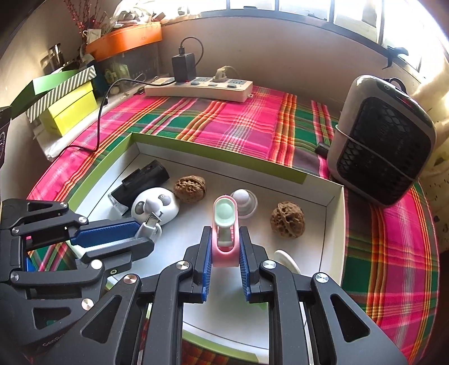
If y counts upward from the bottom of the image, does max(y of the pink-and-mint clip, y of the power strip) equal the y of the pink-and-mint clip? no
If a portrait-mode effect kept the foreground crisp and blurred the background, which of the pink-and-mint clip or the power strip would end up sharper? the pink-and-mint clip
If the photo were rotated 90 degrees clockwise, which would be further right: the power strip or the pink-and-mint clip? the power strip
